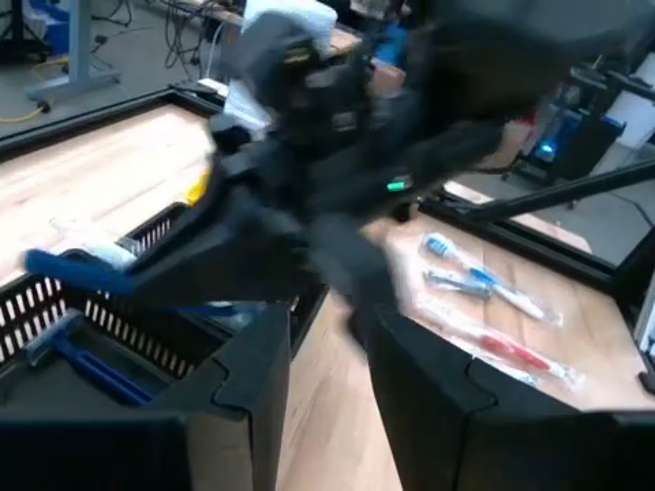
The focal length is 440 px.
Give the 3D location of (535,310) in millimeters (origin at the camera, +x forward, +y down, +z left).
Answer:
(543, 77, -245)

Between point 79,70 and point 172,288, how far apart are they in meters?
2.971

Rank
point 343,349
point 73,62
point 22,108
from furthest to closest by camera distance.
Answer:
point 73,62, point 22,108, point 343,349

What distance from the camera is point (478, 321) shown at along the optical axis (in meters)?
0.489

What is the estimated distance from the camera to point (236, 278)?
19.6cm

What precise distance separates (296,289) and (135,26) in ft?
14.920

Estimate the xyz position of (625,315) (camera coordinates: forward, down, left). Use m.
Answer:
(0.626, 0.095, -0.401)

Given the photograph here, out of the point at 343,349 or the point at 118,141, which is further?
the point at 118,141

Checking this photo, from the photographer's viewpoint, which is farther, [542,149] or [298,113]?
[542,149]

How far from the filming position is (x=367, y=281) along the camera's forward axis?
14.6 cm

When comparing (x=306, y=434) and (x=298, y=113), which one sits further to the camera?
(x=306, y=434)

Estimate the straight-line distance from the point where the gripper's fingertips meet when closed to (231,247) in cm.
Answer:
8.8

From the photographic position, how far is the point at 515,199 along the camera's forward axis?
0.662 metres

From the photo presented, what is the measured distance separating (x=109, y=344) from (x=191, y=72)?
347.0 cm

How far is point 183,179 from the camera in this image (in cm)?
52.3

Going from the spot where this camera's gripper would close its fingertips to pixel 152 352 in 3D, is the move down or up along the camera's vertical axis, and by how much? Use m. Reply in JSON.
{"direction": "down", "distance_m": 0.054}

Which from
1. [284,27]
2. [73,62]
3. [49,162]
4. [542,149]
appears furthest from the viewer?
[542,149]

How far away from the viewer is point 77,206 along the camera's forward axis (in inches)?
16.32

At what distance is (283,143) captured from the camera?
0.198 m

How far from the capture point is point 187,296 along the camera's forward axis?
7.80 inches

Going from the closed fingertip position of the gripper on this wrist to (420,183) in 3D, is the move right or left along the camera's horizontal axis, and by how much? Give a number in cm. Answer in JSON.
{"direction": "right", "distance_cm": 4.4}

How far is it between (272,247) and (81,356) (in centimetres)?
18.4

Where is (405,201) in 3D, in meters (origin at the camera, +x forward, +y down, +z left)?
(0.223, -0.022, -0.038)

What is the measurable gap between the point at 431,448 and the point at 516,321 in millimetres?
490

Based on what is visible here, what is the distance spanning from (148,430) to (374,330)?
2.75 inches

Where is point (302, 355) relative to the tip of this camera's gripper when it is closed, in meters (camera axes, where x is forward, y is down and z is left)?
(0.253, 0.070, 0.022)

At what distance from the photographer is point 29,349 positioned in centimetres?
26.7
